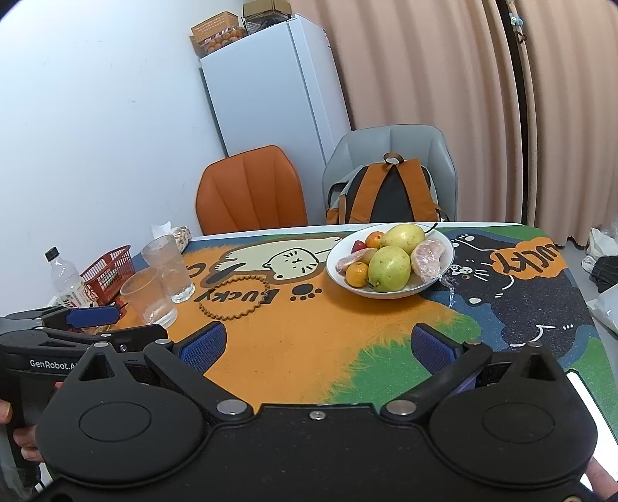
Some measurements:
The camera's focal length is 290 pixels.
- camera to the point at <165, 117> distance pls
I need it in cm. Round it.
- 98cm
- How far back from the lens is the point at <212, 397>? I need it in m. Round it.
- 0.06m
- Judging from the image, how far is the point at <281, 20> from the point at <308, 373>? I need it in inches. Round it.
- 53in
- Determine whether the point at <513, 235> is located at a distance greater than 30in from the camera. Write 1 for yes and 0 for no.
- 0
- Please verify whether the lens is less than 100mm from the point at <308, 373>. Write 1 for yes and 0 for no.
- 0
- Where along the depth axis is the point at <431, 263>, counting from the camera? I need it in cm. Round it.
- 39cm
